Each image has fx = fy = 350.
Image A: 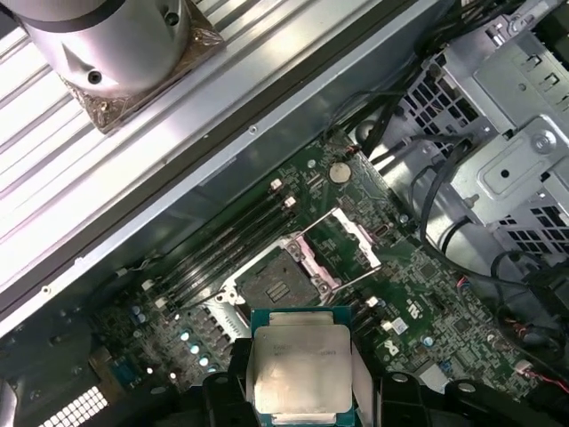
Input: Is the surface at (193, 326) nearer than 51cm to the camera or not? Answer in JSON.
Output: {"result": true}
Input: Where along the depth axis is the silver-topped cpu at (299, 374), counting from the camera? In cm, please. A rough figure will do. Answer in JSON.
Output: {"result_cm": 15}
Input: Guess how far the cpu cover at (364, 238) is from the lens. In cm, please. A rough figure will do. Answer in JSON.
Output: {"result_cm": 32}
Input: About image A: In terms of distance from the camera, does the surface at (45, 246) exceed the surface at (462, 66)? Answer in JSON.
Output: {"result": true}
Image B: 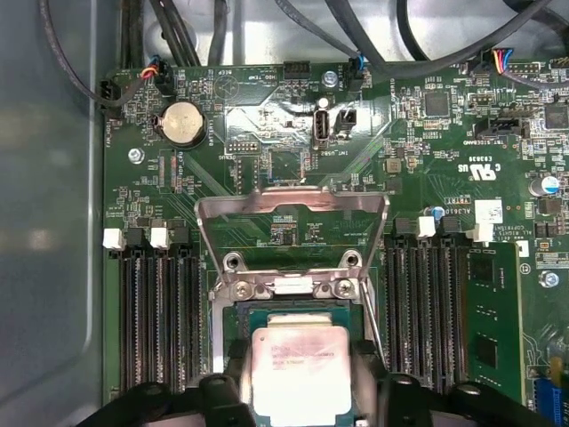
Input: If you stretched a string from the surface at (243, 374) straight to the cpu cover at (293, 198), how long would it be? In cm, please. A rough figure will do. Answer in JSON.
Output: {"result_cm": 8}
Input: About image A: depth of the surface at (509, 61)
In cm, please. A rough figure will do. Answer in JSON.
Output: {"result_cm": 26}
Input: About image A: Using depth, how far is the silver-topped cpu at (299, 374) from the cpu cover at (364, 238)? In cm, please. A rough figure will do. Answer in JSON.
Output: {"result_cm": 19}
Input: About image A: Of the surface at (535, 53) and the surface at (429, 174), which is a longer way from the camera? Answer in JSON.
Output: {"result": "surface at (429, 174)"}
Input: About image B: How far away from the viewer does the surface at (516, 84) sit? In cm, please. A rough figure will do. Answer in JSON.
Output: {"result_cm": 17}
